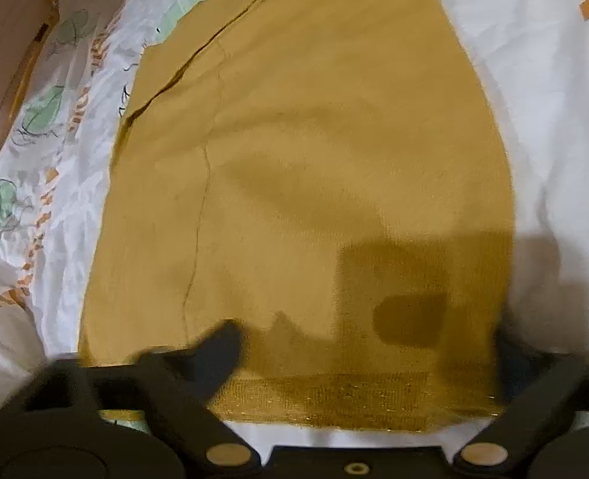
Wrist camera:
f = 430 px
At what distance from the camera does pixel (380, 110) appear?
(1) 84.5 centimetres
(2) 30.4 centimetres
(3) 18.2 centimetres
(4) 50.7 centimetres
3
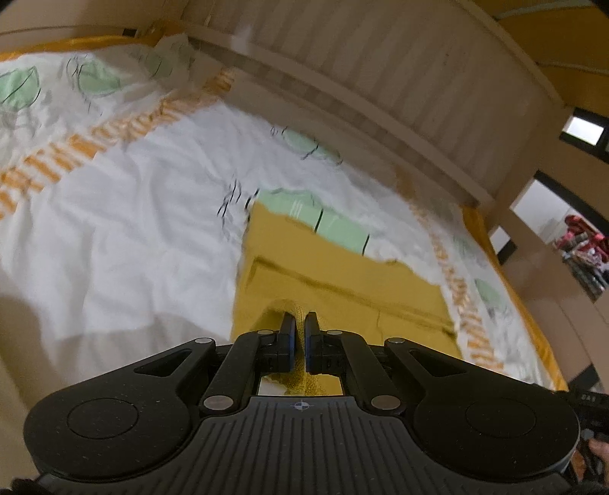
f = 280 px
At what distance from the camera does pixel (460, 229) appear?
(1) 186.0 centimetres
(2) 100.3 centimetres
2
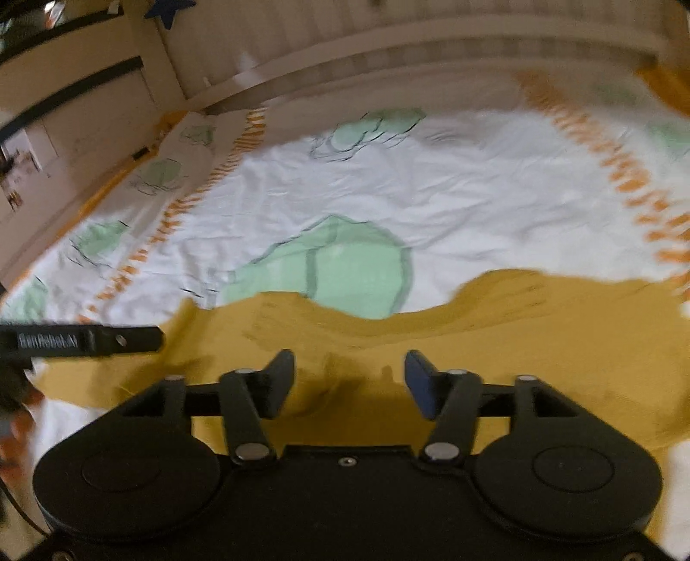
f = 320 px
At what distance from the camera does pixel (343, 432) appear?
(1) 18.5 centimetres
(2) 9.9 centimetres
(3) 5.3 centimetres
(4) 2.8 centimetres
1
